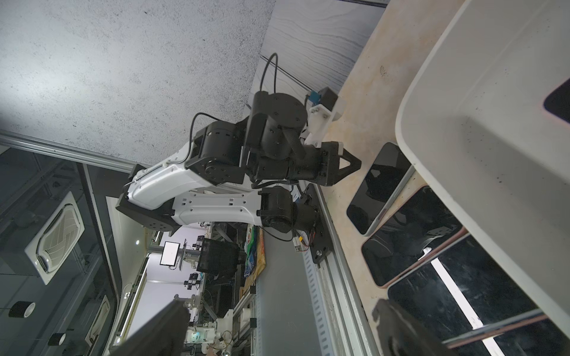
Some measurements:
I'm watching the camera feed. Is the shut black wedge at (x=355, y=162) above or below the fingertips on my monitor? above
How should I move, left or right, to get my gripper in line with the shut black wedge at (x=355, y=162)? right
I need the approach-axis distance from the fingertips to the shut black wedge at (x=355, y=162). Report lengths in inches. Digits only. 10.6
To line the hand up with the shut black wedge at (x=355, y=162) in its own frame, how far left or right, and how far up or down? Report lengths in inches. 5.0 right and 1.2 down
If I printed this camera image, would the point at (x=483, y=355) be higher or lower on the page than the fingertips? lower
